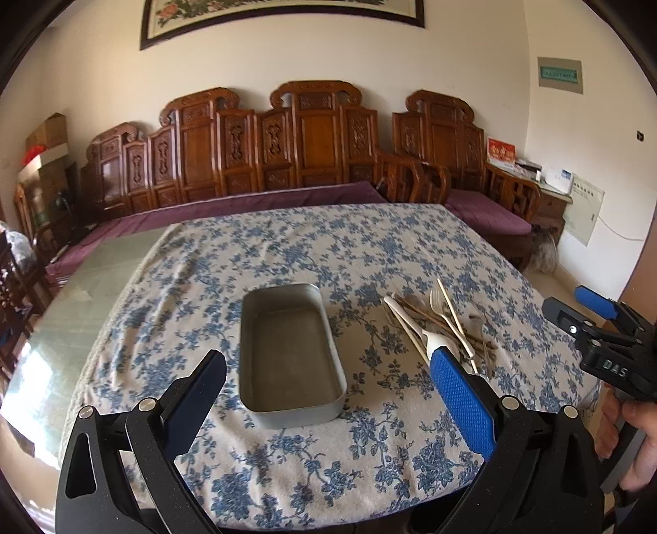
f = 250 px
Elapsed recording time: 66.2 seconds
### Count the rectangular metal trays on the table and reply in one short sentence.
There is one rectangular metal tray on the table.

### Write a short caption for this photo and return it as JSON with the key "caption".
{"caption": "Grippers reach over a table with a blue floral cloth, a metal tray and a pile of utensils, with carved wooden seating behind."}

### How far does the spot at (487, 148) sit from the floral tablecloth at (329, 254), in millimetres?
roughly 1633 mm

### what is distance of the spot at (213, 475) to the camera
Use millimetres.
It's about 205 mm away.

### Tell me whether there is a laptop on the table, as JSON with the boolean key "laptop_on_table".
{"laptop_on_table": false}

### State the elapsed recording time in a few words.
66.2 seconds

